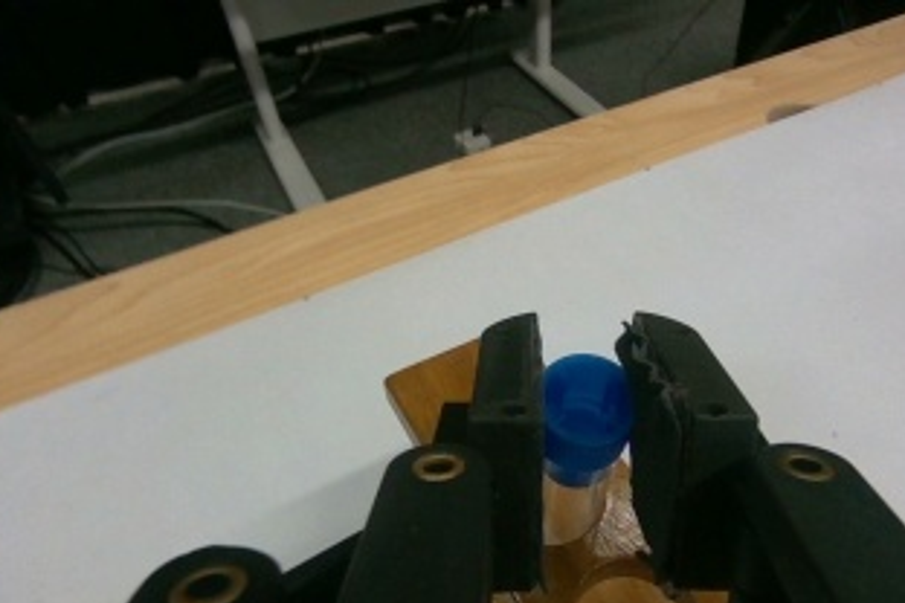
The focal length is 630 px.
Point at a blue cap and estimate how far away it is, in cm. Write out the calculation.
Location: (587, 398)
Endpoints: (586, 354), (590, 482)
Span in pixels = sqrt((590 - 586)^2 + (482 - 354)^2) = 128 px
Physical span ≈ 1.8 cm
Depth = focal length * physical span / span in pixels = 630 * 1.8 / 128 = 8.9 cm
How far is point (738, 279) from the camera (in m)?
0.296
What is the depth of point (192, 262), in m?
0.341
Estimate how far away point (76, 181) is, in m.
1.488
